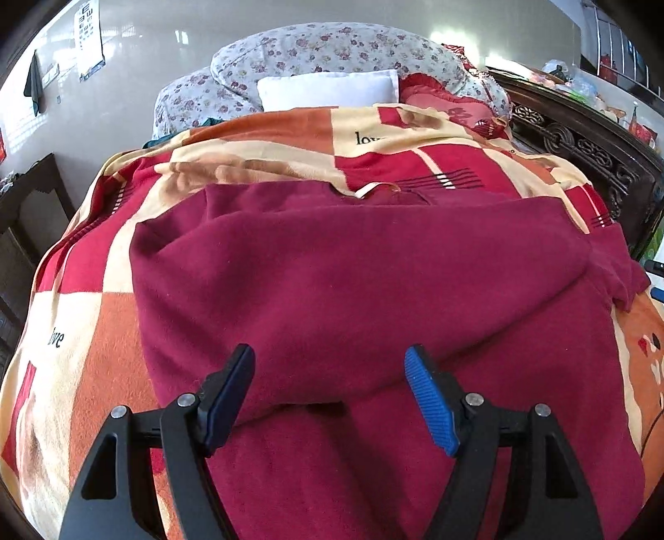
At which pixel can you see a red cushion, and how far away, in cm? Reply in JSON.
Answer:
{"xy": [440, 104], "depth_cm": 60.6}

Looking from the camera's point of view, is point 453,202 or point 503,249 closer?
point 503,249

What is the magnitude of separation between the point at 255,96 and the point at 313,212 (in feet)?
2.286

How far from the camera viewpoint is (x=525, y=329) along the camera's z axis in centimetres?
13.7

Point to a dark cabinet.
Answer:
[29,216]

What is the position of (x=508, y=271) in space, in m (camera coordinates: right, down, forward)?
(0.133, -0.006, 0.156)

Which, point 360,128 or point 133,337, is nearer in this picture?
point 133,337

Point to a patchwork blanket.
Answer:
(83,316)

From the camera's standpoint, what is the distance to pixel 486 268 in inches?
6.22

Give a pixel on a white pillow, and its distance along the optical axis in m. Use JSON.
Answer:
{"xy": [328, 94], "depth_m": 0.549}

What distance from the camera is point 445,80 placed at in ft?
2.045

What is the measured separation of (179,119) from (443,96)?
85.0cm

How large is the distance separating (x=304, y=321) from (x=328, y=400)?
0.150ft

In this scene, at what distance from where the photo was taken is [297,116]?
36.0 cm

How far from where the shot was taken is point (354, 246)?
164 millimetres

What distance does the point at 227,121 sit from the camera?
0.342m

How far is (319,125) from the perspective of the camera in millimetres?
364

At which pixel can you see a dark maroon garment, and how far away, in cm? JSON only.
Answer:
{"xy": [353, 291], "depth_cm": 15.0}

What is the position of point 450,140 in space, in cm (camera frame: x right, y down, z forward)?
(19.9, -23.0, 34.4)

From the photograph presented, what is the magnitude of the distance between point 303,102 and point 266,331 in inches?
25.64

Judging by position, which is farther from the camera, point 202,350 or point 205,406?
point 202,350

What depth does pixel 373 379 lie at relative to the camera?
131 millimetres
